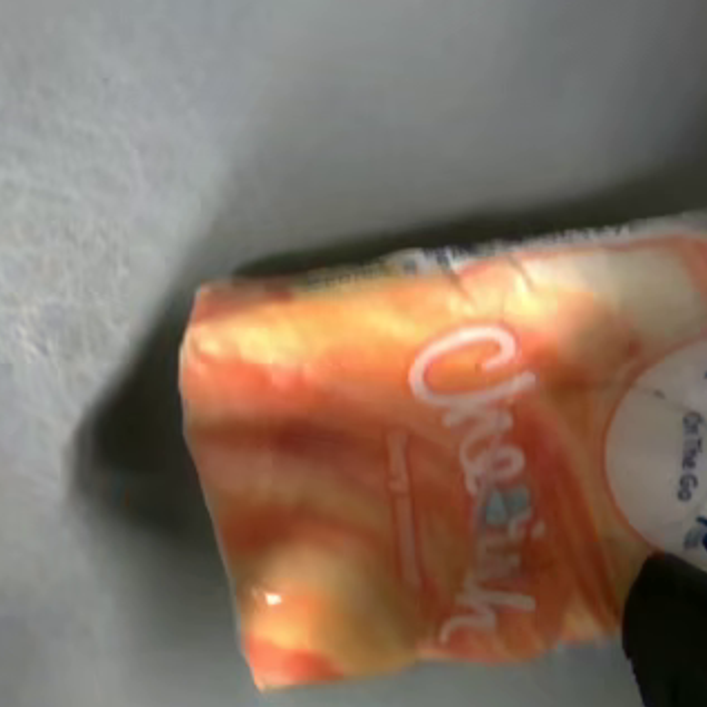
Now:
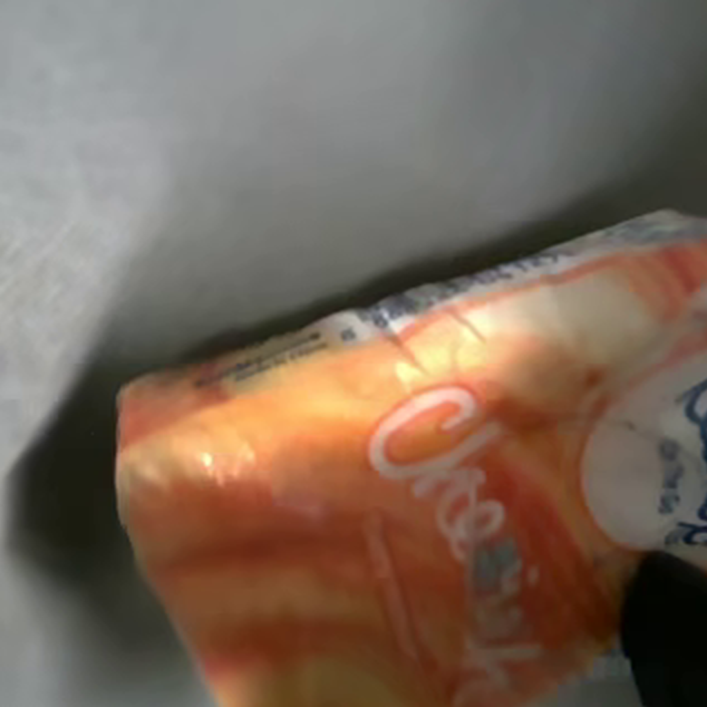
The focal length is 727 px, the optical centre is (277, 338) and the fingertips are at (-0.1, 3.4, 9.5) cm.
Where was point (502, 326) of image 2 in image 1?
[554, 280]
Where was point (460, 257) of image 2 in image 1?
[515, 216]
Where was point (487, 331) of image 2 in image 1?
[539, 282]
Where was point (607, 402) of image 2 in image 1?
[641, 370]
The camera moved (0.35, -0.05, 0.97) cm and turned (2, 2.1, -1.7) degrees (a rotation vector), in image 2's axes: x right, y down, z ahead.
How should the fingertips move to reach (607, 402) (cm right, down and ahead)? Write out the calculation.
Same point in image 1: (641, 370)
Lens distortion: small
With the camera's turn undone = (641, 370) rotated by (-2, -2.1, 1.7) degrees = (608, 405)
Parallax in y = 405 − 402 = 3 px, too small to triangulate
Depth ≈ 8.5 cm
Right of the camera = (x − centre x) × depth ÷ focal length = (607 − 277) × 8.5 ÷ 727 = 3.9 cm
Down from the camera = (y − centre y) × depth ÷ focal length = (402 − 338) × 8.5 ÷ 727 = 0.7 cm
Offset = (right, down, depth) − fingertips = (3.9, 0.7, 8.5) − (-0.1, 3.4, 9.5) = (4.0, -2.7, -1.0) cm
Is that point where the fingertips would close? no
